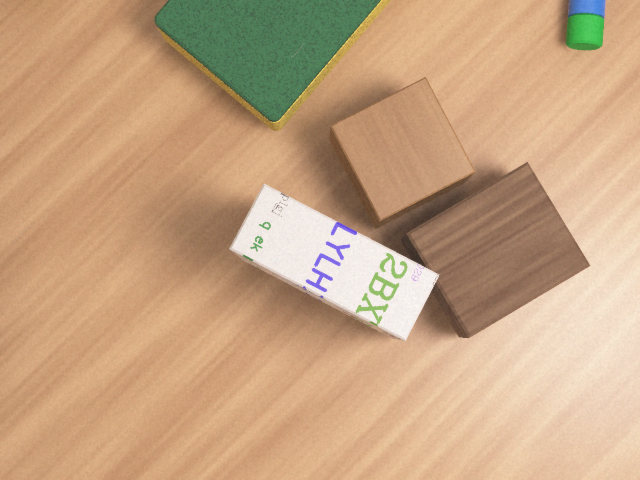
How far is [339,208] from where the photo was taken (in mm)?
558

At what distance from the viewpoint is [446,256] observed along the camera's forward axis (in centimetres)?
51.5

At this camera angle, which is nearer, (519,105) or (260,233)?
(260,233)

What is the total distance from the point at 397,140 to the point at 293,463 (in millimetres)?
150

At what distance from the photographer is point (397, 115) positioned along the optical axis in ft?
1.69

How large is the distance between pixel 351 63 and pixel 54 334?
0.586 ft

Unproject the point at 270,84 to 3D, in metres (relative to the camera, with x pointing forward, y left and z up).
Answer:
(0.530, 0.021, 0.066)

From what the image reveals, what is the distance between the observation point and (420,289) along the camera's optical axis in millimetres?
470

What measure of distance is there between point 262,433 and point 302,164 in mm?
120

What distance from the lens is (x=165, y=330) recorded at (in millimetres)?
554

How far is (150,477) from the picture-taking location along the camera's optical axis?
0.55 meters

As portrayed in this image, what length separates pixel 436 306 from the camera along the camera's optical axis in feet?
1.82

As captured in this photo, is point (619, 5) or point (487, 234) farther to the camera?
point (619, 5)

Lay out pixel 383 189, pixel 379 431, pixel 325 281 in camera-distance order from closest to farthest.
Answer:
1. pixel 325 281
2. pixel 383 189
3. pixel 379 431

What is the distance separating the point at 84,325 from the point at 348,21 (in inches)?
6.93

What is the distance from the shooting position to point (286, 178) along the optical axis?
559 millimetres

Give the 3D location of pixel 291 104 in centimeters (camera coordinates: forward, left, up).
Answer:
(53.1, 1.2, 5.7)
